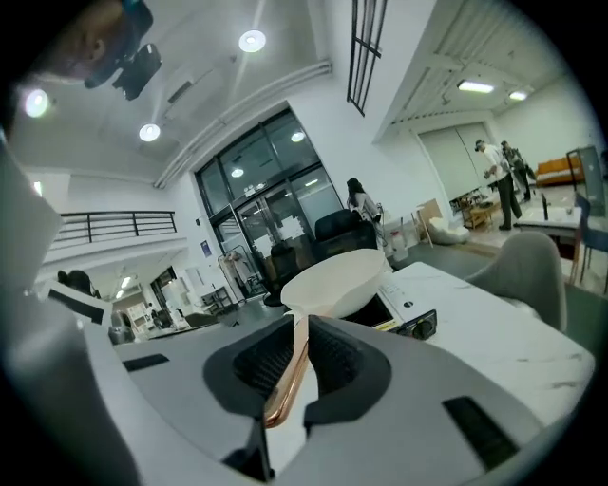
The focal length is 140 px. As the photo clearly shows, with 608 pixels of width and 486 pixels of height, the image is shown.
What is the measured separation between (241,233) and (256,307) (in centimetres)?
186.9

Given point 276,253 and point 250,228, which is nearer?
point 276,253

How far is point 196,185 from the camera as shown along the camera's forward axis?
358.4cm

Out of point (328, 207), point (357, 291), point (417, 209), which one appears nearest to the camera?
point (357, 291)

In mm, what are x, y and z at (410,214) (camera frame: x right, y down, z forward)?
(2076, -569, 2276)

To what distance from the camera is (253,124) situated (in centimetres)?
307.1

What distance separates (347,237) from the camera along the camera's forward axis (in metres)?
1.019

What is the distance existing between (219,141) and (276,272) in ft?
12.420

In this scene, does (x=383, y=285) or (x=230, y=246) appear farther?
(x=230, y=246)

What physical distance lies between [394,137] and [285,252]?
3215 millimetres

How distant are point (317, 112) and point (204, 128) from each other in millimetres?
2825

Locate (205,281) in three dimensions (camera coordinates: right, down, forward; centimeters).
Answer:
(-280.5, 107.6, 374.8)

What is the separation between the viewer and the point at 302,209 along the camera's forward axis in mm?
3247

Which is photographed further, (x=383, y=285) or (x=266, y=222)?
(x=266, y=222)

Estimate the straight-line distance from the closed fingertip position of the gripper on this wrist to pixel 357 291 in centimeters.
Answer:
18.8

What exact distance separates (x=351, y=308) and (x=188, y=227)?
4.820 m

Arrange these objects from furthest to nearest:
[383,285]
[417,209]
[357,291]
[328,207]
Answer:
[328,207] > [417,209] > [383,285] > [357,291]

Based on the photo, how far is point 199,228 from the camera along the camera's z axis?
3541 millimetres

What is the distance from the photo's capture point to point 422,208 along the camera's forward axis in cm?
206.3

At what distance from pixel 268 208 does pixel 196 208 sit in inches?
85.42

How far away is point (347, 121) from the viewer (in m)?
2.417

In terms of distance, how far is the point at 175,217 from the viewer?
3676 millimetres

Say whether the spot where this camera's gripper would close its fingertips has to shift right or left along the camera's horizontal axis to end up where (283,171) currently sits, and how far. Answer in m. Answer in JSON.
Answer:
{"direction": "left", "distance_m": 0.384}

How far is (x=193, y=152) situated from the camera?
3.075 metres

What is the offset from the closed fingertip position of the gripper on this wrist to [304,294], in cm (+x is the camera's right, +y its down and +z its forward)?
(2.0, 9.8, 31.5)

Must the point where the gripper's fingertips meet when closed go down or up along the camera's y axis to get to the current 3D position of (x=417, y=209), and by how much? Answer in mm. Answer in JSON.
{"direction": "up", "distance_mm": 683}

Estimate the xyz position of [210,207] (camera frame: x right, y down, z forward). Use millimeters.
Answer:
(-2704, -1142, 3841)
